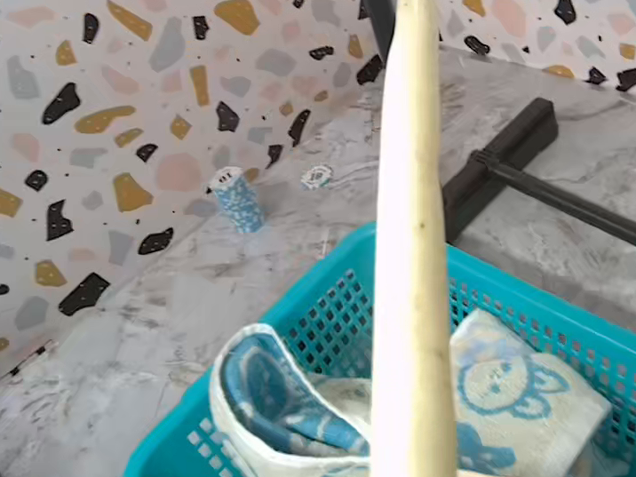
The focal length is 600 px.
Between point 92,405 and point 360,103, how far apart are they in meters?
0.473

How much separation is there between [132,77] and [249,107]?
0.522 ft

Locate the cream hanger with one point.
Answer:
[406,203]

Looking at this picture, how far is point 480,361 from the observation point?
39.6 cm

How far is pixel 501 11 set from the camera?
772 millimetres

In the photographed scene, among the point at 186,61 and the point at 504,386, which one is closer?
the point at 504,386

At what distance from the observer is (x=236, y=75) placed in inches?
32.10

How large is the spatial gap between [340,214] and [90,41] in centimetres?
33.3

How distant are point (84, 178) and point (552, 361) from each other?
0.587 metres

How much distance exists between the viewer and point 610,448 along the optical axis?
40.0cm

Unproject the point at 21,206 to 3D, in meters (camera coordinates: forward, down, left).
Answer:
(0.729, -0.038, 0.320)

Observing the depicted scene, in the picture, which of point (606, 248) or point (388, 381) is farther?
point (606, 248)

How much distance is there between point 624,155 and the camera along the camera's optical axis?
59.8 centimetres

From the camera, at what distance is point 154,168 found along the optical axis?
2.623 ft

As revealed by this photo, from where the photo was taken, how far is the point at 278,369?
40.6 cm

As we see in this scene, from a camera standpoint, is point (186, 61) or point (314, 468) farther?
point (186, 61)

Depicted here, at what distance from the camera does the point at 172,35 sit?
0.751 meters

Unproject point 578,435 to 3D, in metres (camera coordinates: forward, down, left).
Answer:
(0.322, 0.102, -0.146)
